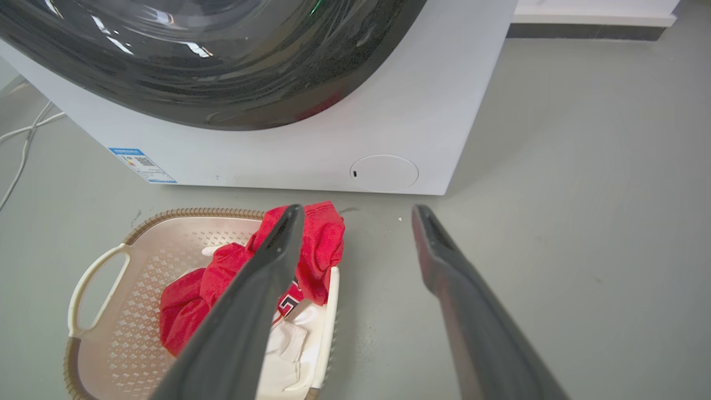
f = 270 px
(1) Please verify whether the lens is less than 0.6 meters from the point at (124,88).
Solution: Yes
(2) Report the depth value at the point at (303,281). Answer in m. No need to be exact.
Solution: Approximately 0.37 meters
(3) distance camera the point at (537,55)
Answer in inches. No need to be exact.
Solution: Approximately 29 inches
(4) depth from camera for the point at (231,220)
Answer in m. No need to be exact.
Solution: Approximately 0.39 meters
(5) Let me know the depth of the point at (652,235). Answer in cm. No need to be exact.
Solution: Approximately 46 centimeters
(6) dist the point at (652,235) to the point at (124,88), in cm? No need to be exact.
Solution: Approximately 83 centimeters
